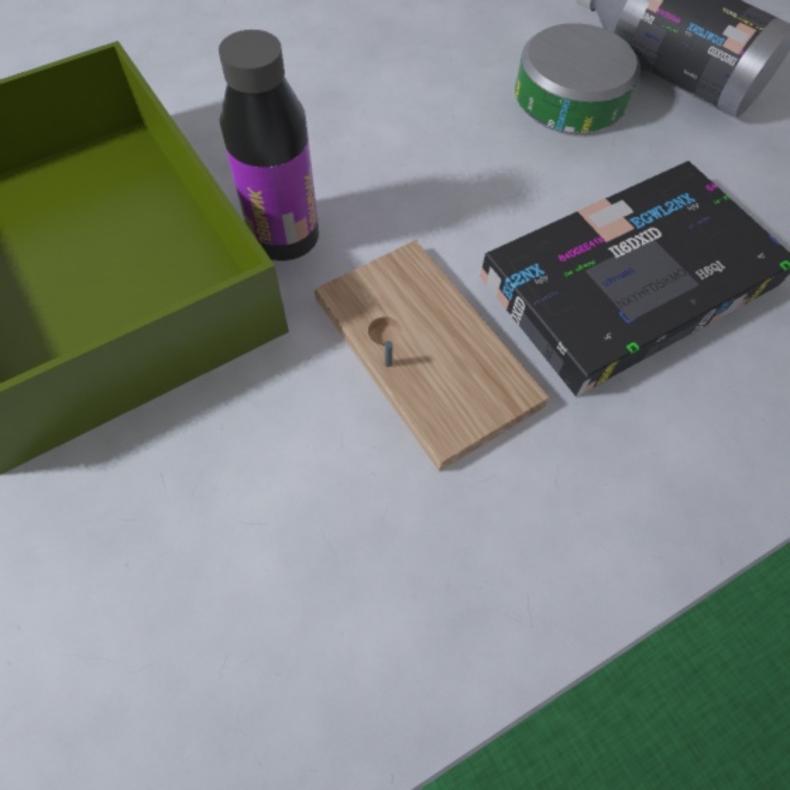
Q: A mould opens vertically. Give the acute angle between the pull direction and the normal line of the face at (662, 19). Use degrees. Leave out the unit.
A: 57
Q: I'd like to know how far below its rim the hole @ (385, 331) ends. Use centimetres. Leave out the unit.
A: 0.8
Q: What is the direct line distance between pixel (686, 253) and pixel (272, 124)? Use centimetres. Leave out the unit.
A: 25.1
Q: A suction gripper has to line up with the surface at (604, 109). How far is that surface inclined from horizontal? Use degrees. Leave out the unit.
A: 90
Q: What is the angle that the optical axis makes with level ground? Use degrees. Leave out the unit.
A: 62
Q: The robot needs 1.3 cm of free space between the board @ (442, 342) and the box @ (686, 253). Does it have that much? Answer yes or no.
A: yes
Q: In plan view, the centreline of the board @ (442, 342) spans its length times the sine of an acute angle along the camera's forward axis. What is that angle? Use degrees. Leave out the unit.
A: 57
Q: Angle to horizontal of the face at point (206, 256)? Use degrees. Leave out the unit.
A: 0
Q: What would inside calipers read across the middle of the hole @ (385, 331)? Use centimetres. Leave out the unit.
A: 2.0
